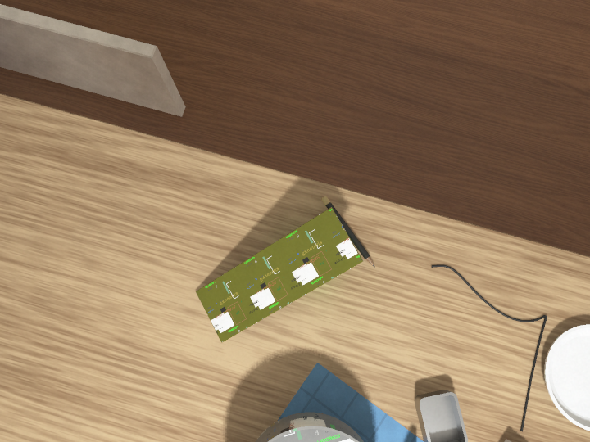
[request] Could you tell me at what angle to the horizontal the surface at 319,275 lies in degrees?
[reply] 22
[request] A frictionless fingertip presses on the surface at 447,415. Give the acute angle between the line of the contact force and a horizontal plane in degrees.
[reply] 90
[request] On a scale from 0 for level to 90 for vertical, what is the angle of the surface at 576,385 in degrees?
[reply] 0
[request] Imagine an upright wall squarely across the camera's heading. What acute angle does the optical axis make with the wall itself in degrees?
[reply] 12
